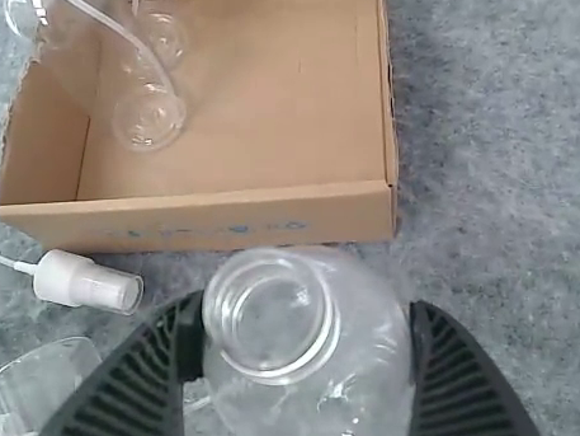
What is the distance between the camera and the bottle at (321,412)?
Relative to the camera, the bottle at (321,412) sits at a depth of 12.1 centimetres.
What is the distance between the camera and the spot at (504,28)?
Relative to the camera, the spot at (504,28) sits at a depth of 35.8 centimetres.
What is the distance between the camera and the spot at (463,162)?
Relative to the camera, the spot at (463,162) sits at a depth of 32.8 centimetres.
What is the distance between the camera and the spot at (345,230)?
Relative to the camera, the spot at (345,230) sits at a depth of 29.6 centimetres.
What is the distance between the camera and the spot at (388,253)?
Relative to the camera, the spot at (388,253) sits at a depth of 31.5 centimetres.
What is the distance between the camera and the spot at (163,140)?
Relative to the camera, the spot at (163,140) sits at a depth of 36.8 centimetres.
